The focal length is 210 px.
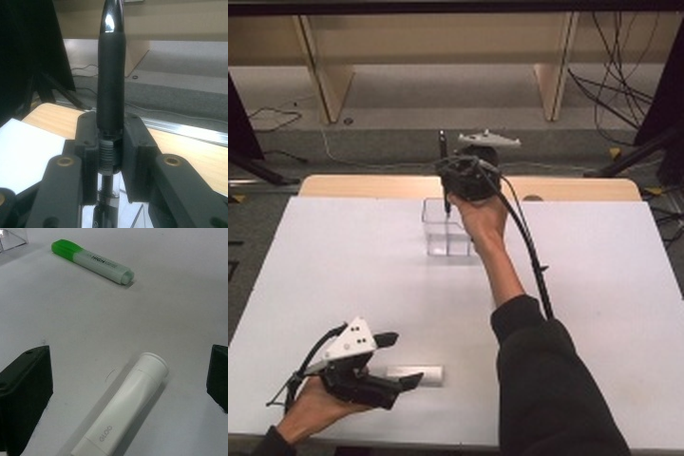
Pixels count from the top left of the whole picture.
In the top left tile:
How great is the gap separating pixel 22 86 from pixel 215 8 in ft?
4.090

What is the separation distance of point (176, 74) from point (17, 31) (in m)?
1.217

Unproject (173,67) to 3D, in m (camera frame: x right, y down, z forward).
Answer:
(0.494, -0.390, 1.818)

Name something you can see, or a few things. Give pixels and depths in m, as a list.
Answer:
- organiser (137, 215): 0.267 m
- pen (109, 85): 0.090 m

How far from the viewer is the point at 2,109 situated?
1105mm

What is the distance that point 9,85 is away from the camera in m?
1.132

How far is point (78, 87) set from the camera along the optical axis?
1795mm

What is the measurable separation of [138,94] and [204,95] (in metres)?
0.448

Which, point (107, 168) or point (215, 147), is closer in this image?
point (107, 168)

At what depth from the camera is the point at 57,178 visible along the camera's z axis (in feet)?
0.197

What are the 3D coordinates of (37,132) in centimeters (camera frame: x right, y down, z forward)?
(-15.8, 3.8, 41.1)

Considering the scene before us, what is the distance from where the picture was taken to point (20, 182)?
1.055ft

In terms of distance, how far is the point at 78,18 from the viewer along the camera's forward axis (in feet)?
5.295

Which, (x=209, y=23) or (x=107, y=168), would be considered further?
(x=209, y=23)

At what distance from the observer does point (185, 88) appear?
1570 millimetres

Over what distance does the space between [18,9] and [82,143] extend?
1.262m

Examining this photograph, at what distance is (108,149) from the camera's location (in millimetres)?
91

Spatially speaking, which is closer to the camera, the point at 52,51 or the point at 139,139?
the point at 139,139
